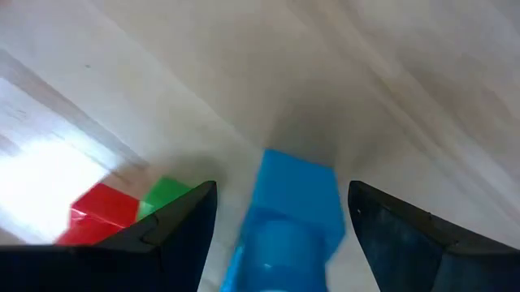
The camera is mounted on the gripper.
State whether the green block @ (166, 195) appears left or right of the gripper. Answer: left
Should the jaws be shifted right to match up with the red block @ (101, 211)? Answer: no
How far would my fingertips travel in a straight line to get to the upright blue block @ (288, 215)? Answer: about 2.6 centimetres
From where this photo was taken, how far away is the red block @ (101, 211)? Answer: about 12.3 centimetres
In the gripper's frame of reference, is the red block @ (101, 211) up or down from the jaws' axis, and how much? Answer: 1.5 centimetres down
